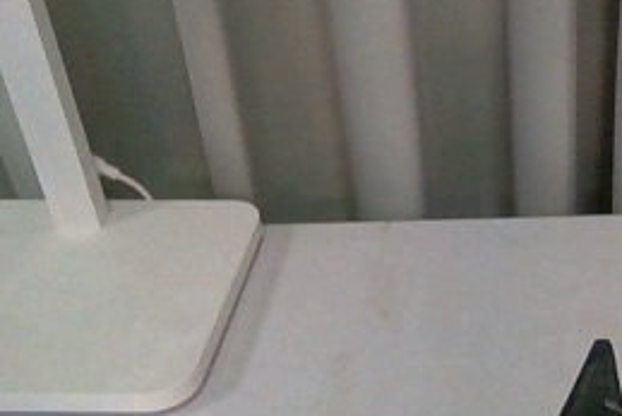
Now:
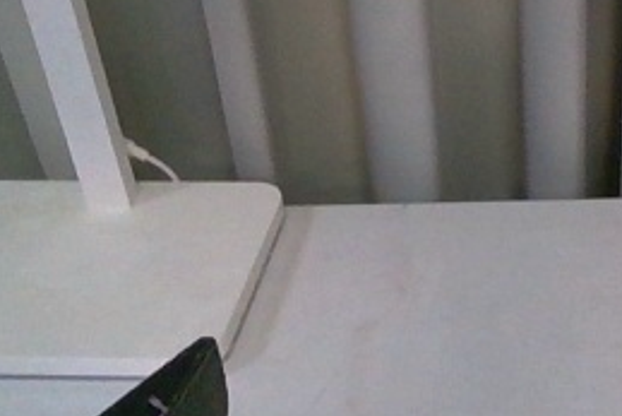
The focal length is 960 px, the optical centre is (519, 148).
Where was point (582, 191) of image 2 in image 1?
[572, 205]
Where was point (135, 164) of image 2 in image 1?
[105, 182]
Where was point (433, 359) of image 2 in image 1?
[417, 390]
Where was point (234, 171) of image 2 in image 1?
[210, 185]
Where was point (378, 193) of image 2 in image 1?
[360, 207]
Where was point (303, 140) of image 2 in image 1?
[283, 154]
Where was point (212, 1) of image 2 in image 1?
[185, 12]
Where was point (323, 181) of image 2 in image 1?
[303, 193]
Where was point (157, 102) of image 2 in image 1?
[130, 115]
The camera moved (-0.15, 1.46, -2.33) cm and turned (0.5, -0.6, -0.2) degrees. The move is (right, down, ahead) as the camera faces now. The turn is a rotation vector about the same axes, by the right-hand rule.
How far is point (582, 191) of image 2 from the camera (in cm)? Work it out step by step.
Same point in image 1: (572, 205)
Lens distortion: small
Corrected for the turn = (572, 205) rotated by (-0.5, 0.6, 0.2) degrees = (582, 214)
Parallax in y = 214 - 191 = 23 px
Pixels from centre = 214 - 148 = 66 px
Depth = (focal length * move down - pixels from centre * move ahead) / parallax = (960 * 1.46 - 66 * (-2.33)) / 23 = (1401.6 - (-153.78)) / 23 = 1555.38 / 23 = 67.6 cm
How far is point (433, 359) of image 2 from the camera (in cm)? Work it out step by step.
Same point in image 1: (417, 390)
Lens distortion: small
Corrected for the turn = (417, 390) rotated by (-0.5, 0.6, 0.2) degrees = (426, 398)
Parallax in y = 398 - 359 = 39 px
Pixels from centre = 398 - 148 = 250 px
Depth = (focal length * move down - pixels from centre * move ahead) / parallax = (960 * 1.46 - 250 * (-2.33)) / 39 = (1401.6 - (-582.5)) / 39 = 1984.1 / 39 = 50.9 cm
